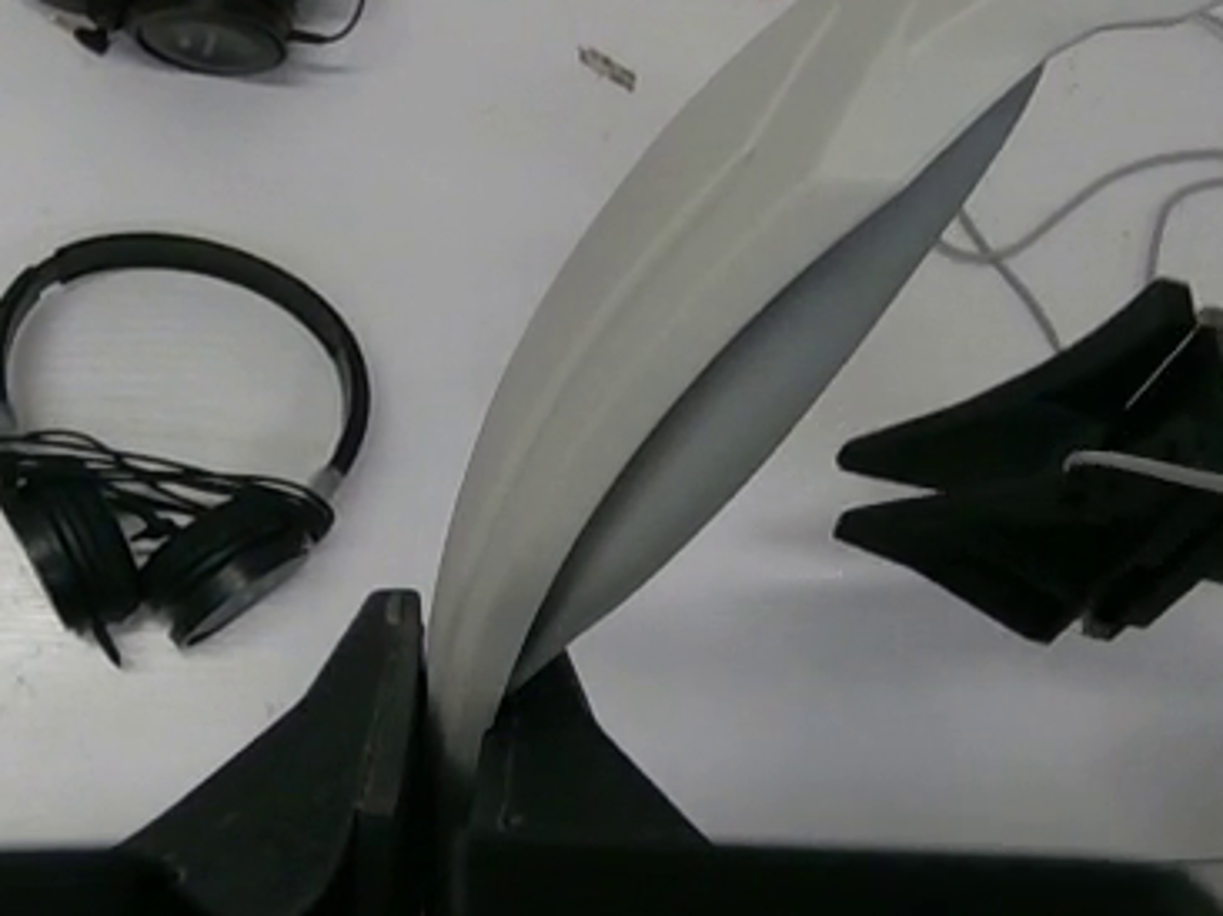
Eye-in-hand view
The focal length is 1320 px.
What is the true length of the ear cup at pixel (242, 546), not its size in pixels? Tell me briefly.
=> I'd say 6.9 cm.
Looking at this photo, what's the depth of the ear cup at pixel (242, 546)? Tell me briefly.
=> Roughly 49.6 cm.
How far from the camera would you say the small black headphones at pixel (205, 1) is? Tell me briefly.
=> It's 53.4 cm away.
